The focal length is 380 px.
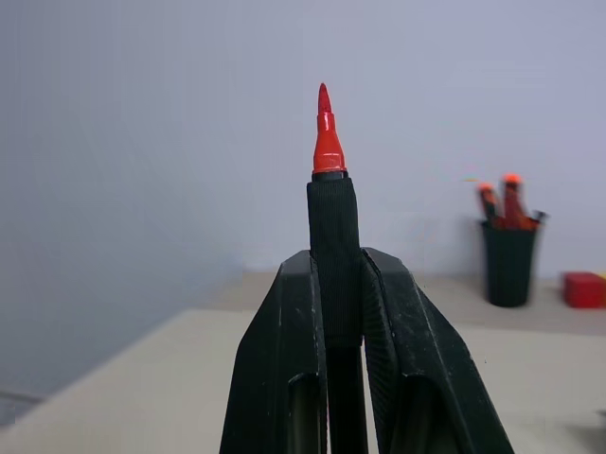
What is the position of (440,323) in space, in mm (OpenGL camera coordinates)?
(25, -17, -67)

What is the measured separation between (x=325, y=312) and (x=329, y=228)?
2.1 cm

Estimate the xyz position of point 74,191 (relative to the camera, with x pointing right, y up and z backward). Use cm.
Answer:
(-53.1, 8.6, -86.0)

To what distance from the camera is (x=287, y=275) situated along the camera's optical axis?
0.276 ft

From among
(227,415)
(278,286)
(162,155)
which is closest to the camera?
(227,415)

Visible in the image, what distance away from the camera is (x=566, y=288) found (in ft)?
1.728

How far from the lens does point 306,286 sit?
0.078m

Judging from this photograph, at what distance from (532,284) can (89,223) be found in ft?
2.955

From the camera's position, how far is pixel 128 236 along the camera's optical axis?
0.849m

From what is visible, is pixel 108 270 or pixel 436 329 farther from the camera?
pixel 108 270

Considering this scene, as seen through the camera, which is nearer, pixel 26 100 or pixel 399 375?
pixel 399 375

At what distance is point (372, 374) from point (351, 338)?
0.84 inches

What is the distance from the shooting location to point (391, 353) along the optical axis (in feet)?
0.204

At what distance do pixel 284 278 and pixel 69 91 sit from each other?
93.9 cm

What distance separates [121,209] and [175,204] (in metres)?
0.138

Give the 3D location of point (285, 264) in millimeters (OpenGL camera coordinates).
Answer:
(-4, -9, -92)

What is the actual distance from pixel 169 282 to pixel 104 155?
315mm

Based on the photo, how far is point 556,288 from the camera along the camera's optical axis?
0.576 m

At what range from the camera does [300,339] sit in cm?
6.3

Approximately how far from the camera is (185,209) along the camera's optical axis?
0.803 metres

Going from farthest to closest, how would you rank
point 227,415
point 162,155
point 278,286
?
point 162,155 > point 278,286 > point 227,415

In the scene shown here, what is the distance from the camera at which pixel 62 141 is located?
84.0 centimetres

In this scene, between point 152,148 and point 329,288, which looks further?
point 152,148
